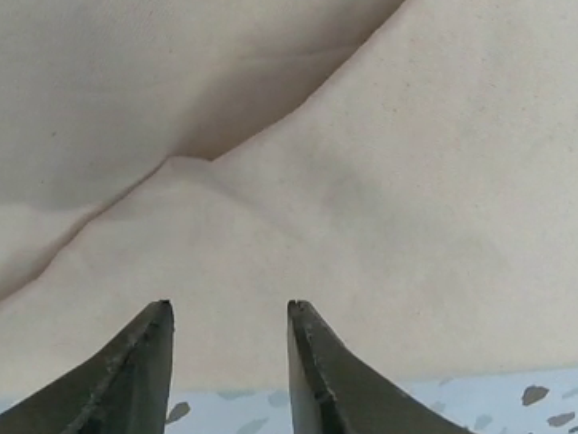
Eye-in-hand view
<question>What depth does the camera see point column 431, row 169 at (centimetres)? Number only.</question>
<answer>20.8</answer>
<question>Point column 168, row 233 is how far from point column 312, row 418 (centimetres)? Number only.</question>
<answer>11.1</answer>
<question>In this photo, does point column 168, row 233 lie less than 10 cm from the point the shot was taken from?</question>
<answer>no</answer>
